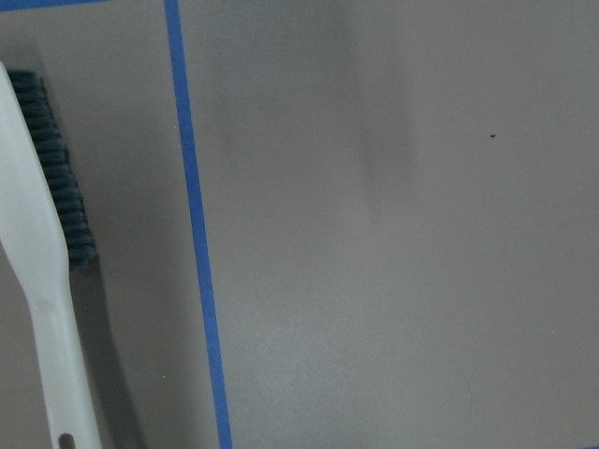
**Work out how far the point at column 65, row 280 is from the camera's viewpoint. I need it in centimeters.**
28 cm.

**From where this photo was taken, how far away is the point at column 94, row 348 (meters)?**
0.33 m.

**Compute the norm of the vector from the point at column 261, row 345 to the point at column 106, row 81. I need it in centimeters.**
23 cm.

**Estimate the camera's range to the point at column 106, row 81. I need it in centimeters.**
32 cm.

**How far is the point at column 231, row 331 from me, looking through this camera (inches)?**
13 in.

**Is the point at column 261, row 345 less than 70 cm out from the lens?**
Yes.

